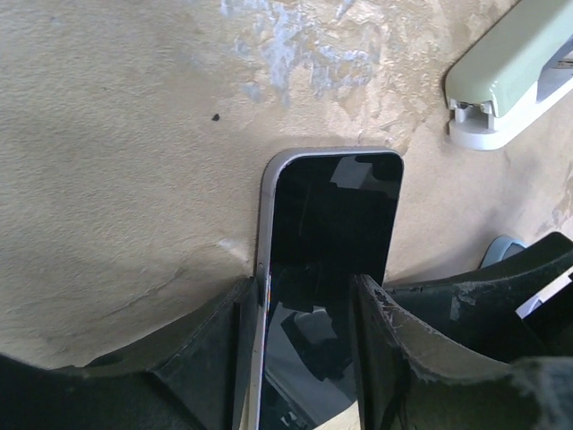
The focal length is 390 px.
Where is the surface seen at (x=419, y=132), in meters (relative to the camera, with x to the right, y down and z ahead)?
(0.064, -0.039, 0.178)

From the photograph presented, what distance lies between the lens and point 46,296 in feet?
0.37

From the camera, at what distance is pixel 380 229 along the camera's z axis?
0.17 meters

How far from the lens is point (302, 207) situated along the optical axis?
5.65 inches

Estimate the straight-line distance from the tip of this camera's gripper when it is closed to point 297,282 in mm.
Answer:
8

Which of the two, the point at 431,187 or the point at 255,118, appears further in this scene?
the point at 431,187

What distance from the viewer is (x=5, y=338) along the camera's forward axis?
0.11 meters

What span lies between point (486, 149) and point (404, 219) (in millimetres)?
52

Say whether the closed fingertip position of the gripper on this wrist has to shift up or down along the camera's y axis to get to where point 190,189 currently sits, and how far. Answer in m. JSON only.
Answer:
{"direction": "up", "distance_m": 0.034}

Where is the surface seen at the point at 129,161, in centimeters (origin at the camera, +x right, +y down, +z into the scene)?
(-4.4, -1.5, 11.2)

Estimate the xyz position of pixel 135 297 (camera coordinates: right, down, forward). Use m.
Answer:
(-0.048, 0.027, 0.129)

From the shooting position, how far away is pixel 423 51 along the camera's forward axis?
161 millimetres

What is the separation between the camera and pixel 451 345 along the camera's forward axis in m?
0.08

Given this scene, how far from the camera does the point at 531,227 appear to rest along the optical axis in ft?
1.01

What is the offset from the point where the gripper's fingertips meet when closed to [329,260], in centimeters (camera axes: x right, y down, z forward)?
(1.1, -0.7, 1.3)

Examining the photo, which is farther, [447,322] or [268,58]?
[447,322]

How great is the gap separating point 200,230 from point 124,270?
0.03 meters

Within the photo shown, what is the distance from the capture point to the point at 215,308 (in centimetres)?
10.9

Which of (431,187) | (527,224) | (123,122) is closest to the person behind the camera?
(123,122)

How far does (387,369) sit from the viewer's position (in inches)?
3.04

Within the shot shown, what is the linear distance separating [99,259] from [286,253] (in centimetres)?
6.2

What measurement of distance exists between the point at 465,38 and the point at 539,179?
0.17m

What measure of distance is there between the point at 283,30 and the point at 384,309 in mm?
91

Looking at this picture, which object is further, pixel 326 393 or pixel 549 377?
pixel 326 393

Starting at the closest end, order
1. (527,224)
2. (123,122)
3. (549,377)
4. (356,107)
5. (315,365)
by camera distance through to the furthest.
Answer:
(549,377), (123,122), (356,107), (315,365), (527,224)

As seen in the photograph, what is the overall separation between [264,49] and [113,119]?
0.162 feet

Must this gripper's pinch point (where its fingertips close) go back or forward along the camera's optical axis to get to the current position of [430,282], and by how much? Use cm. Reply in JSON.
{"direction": "forward", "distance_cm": 5.6}
